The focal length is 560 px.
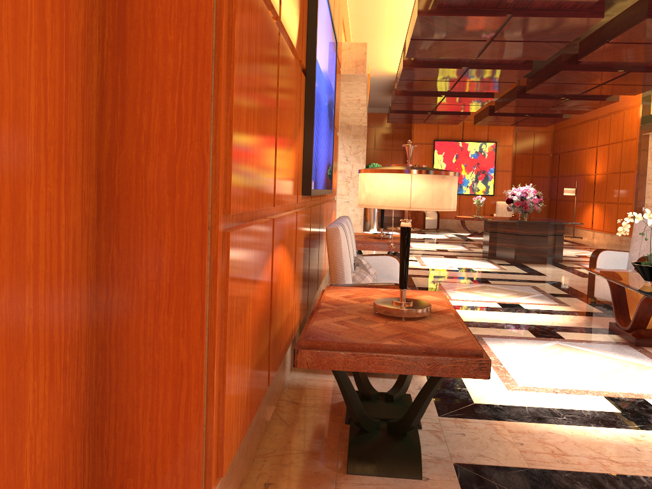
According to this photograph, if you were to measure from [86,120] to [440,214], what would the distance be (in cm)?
1741

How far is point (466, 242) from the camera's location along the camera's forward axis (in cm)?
1370

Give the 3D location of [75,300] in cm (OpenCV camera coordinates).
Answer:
(-67, 21, 152)

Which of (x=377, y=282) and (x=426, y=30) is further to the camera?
(x=426, y=30)

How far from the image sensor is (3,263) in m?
1.21

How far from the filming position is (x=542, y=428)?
2.86 meters

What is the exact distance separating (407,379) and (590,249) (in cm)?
1138

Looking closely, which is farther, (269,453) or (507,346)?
(507,346)

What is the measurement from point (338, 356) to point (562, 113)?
13905 millimetres

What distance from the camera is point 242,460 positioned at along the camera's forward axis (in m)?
2.22

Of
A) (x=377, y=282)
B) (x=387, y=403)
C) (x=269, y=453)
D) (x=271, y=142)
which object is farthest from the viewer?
(x=377, y=282)

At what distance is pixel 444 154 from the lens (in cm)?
1821

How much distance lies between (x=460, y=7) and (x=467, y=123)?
38.9ft

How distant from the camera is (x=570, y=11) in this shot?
6.61 metres

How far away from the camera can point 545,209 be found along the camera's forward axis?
2026 cm

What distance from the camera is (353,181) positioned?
1385 cm

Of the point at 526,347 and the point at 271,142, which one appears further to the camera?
the point at 526,347

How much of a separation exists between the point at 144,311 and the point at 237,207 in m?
0.41

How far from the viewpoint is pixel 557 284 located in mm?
7564

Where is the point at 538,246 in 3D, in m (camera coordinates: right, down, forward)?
(3.69, 0.43, 9.78)

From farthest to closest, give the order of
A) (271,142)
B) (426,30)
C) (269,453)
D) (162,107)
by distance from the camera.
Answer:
(426,30) → (269,453) → (271,142) → (162,107)

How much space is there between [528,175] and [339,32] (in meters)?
15.5

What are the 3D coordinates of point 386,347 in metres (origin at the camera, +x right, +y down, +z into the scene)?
(0.22, 0.47, 2.10)
